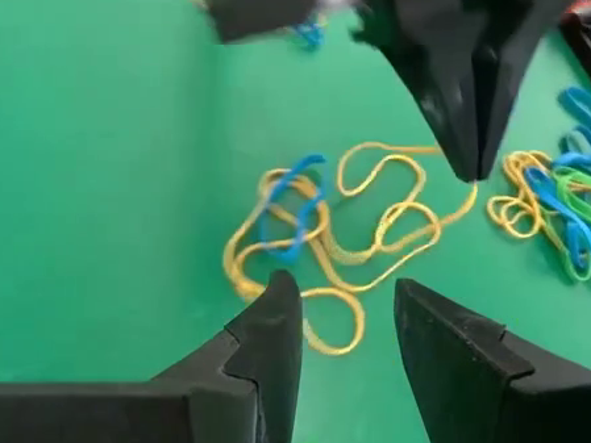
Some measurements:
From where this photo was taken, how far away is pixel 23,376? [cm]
About 17.4 centimeters from the camera.
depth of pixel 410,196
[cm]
Approximately 27.7 centimeters.
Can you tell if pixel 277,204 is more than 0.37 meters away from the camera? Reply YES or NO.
NO
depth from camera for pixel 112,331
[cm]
Estimated at 19.1 centimeters.
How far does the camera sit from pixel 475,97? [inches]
Around 6.5 inches.
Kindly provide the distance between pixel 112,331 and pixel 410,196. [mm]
Best guess: 189 millimeters.
